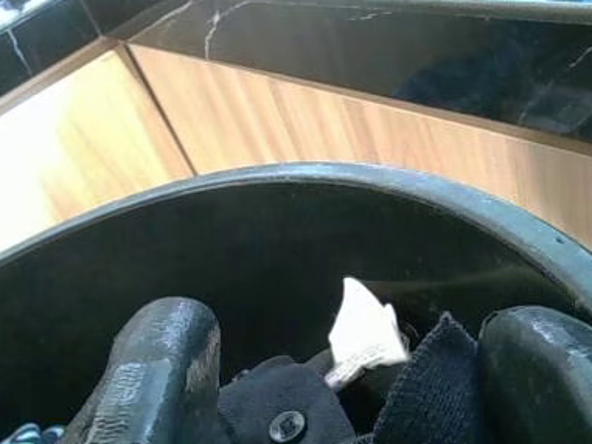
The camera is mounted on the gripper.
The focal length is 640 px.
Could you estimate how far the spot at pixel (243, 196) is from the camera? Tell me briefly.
Looks like 211 mm.
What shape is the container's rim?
The rim is curved and looks round.
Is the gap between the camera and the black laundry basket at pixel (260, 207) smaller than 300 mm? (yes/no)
yes
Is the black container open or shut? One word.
Open
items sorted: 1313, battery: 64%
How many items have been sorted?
1313 items
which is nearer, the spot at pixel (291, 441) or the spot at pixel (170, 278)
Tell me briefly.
Looks like the spot at pixel (291, 441).
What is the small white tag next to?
It is next to dark fabric inside the black container.
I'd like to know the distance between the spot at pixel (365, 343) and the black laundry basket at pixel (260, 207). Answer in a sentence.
My estimate is 58 mm.
